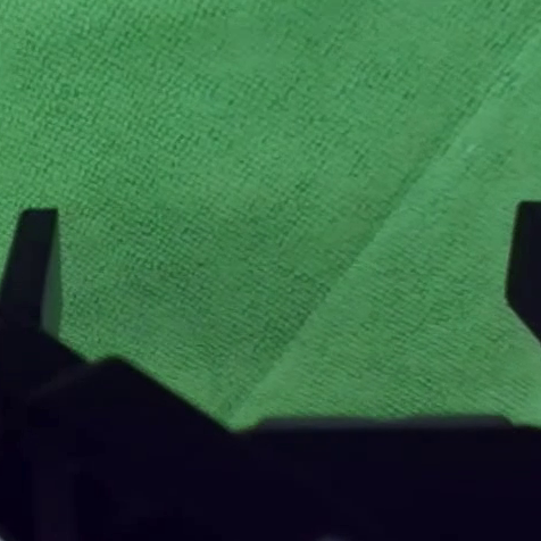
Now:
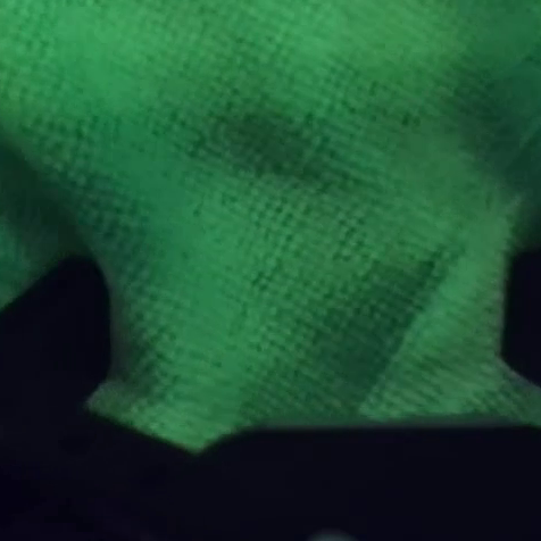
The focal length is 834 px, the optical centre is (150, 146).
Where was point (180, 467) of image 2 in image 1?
on the gripper
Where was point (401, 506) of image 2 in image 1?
on the gripper
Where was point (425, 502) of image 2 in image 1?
on the gripper
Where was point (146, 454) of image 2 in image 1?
on the gripper
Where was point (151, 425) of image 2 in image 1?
on the gripper
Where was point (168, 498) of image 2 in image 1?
on the gripper
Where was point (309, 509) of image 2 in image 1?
on the gripper
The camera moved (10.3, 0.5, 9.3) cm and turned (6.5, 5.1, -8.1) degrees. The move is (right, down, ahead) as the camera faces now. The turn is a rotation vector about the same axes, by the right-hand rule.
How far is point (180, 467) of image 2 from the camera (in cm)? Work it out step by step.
Same point in image 1: it moves with the camera, so can't triangulate
Depth by eye ~ 8.1 cm
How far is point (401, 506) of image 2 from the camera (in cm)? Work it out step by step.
Same point in image 1: it moves with the camera, so can't triangulate
Depth by eye ~ 8.2 cm
